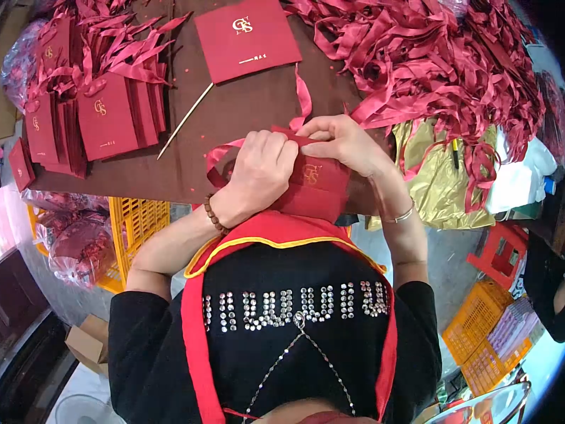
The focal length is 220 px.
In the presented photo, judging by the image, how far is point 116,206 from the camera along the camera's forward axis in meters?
0.496

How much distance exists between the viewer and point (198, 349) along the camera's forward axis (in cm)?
13.6

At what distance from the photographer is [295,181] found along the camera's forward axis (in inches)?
12.63

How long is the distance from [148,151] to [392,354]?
0.434 meters

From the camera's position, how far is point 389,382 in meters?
0.130

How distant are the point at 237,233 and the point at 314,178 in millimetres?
153

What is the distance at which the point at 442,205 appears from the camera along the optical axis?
0.378 metres

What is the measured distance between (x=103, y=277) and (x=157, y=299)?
0.658m

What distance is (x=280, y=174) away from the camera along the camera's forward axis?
0.237 m

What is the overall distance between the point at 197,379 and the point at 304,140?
29.3 cm

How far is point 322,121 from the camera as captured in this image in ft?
0.848

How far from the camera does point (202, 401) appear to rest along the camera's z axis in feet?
0.358

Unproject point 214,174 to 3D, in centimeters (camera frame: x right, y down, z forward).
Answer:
(-10.0, -5.5, 30.6)

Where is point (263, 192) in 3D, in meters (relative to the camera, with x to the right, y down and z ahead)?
(-0.022, -0.022, 0.251)

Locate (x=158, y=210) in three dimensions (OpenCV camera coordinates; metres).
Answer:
(-0.520, -0.006, 0.812)

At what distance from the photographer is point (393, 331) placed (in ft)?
0.535

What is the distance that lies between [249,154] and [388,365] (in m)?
0.260
